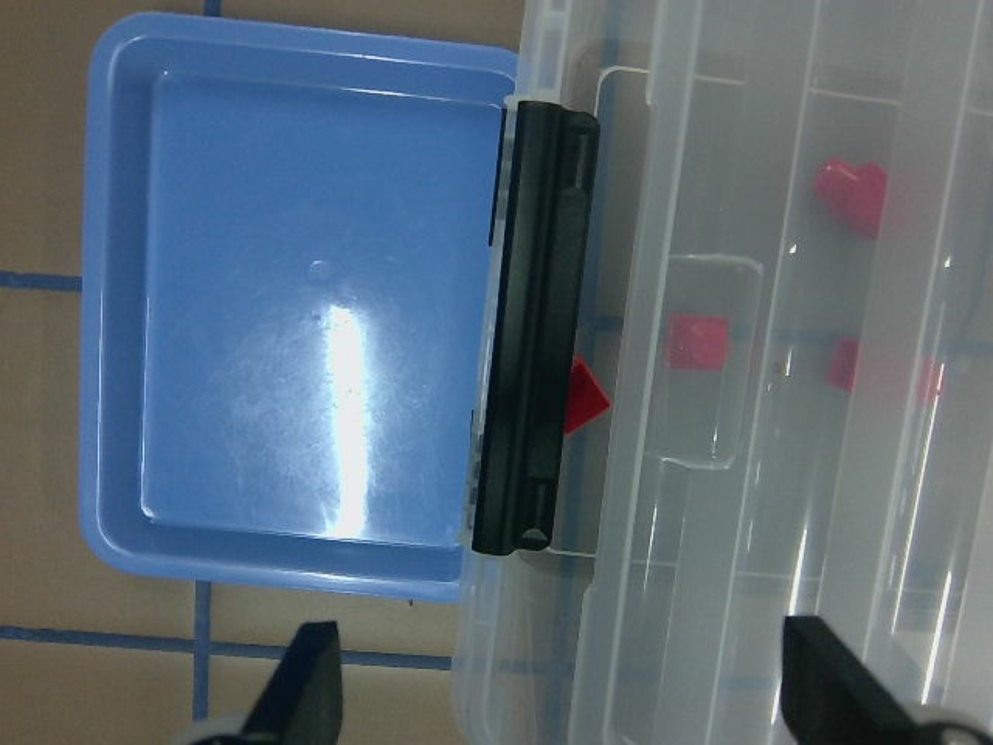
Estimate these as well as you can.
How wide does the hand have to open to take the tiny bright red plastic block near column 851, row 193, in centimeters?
About 4.1 cm
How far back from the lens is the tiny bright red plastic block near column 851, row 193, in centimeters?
About 43.4 cm
